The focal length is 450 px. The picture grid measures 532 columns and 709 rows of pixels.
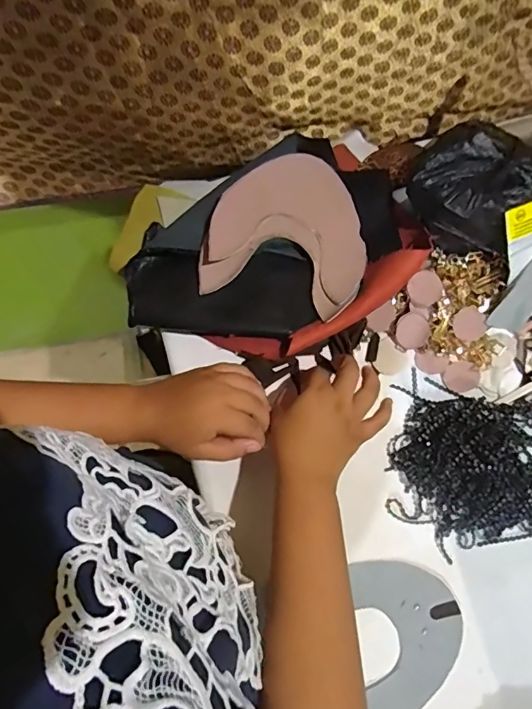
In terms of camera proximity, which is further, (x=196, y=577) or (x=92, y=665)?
(x=196, y=577)

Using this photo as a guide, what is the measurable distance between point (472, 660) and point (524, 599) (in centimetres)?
7.6

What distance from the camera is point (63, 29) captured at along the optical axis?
14.02 inches

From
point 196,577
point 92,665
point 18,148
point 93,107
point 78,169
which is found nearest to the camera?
point 92,665

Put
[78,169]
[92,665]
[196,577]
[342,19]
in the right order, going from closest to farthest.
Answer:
[92,665], [196,577], [342,19], [78,169]

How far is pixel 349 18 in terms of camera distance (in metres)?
0.391

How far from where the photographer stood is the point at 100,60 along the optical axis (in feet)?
1.284

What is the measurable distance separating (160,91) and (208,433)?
323 millimetres

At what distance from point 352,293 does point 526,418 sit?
22.0cm

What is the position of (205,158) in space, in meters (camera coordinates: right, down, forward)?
(-0.074, -0.237, 0.550)

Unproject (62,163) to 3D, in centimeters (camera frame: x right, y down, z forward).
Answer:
(-24.4, -22.9, 54.4)

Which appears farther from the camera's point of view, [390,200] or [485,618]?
[390,200]

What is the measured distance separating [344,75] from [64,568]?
48.3 cm

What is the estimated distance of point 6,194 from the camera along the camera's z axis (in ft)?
1.908

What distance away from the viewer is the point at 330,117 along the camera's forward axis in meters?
0.520

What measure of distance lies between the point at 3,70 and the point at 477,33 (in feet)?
1.406

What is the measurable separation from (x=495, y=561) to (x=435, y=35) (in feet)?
1.646

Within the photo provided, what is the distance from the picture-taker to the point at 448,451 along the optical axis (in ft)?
1.419

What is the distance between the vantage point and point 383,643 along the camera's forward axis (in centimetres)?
41.4

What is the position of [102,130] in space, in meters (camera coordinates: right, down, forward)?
(-0.167, -0.229, 0.465)

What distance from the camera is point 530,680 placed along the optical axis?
422 millimetres

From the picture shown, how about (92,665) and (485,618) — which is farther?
(485,618)

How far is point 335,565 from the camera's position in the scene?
336mm
